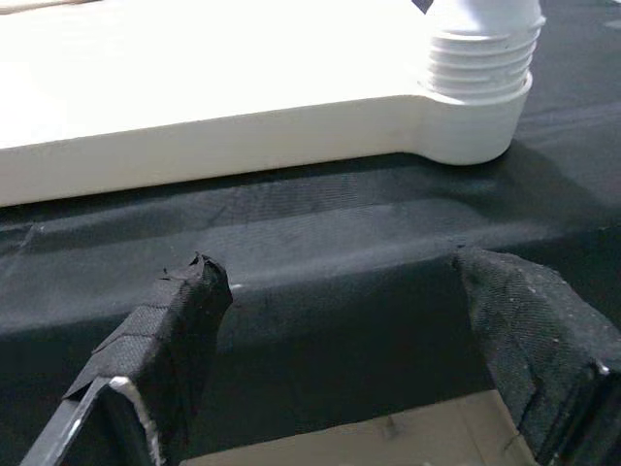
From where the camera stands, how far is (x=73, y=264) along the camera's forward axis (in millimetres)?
179

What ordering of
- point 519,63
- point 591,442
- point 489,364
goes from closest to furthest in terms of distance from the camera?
1. point 591,442
2. point 489,364
3. point 519,63

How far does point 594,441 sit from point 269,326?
0.118m

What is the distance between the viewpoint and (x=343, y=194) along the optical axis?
196 millimetres

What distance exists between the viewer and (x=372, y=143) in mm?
205

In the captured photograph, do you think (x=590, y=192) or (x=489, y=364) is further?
(x=590, y=192)

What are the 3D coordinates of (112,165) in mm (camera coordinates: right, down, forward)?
(-101, -33, 197)

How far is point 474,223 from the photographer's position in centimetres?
17.3

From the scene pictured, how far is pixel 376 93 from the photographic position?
0.622 ft

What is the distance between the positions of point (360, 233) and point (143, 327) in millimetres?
118

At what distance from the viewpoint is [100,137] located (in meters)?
0.185

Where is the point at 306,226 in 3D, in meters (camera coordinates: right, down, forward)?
(-0.003, -0.003, 0.183)

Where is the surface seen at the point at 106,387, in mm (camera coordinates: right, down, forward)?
(-32, 24, 60)

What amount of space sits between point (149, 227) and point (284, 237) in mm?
67

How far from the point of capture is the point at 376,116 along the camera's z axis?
19.5 cm

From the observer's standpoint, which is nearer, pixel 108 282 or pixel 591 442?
pixel 591 442

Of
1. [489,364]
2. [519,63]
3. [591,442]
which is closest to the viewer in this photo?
[591,442]

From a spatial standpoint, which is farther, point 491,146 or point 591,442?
point 491,146

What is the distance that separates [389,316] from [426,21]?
129mm

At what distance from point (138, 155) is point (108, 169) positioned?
0.018 meters

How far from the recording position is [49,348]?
160 millimetres

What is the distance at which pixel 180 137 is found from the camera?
19.1 centimetres

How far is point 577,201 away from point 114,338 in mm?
190
